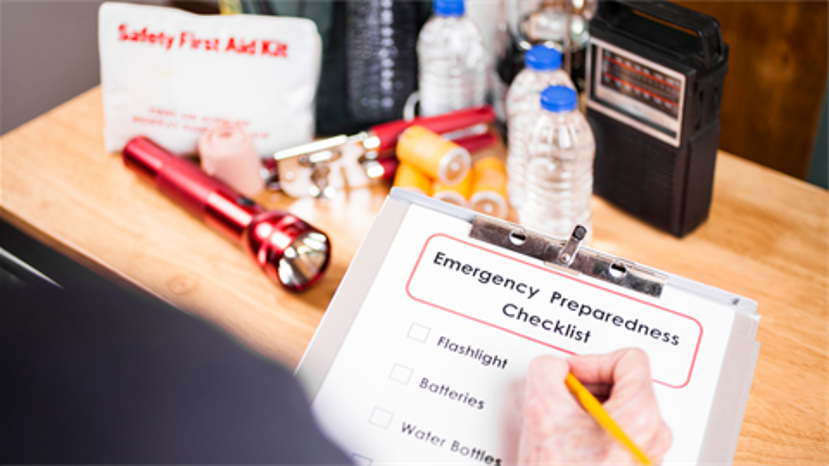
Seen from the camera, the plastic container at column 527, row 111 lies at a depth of 87.5 cm.
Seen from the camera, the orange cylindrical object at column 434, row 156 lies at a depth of 85.7 cm.
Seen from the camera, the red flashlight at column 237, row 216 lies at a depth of 83.0 cm.
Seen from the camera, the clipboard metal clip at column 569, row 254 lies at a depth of 62.3 cm.
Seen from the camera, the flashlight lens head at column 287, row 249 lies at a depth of 78.7 cm.
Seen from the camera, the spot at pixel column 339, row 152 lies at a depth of 89.0 cm.
